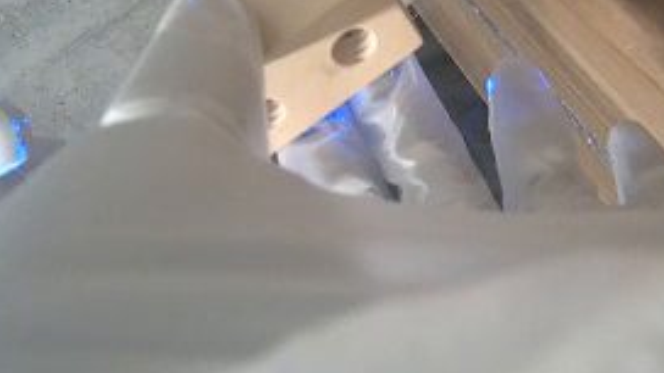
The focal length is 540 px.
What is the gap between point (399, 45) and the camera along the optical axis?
136mm

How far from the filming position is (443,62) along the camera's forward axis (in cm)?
77.6

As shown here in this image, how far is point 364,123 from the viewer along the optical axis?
0.495 ft

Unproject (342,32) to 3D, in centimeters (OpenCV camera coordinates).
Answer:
(0.4, -3.4, 13.3)

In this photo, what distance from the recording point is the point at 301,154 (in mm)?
150

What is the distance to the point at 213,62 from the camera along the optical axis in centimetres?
10.1

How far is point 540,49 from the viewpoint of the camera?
0.337m

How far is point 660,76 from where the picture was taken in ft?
0.658

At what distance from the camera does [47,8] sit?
0.758m

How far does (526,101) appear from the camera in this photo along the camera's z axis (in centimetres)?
14.1
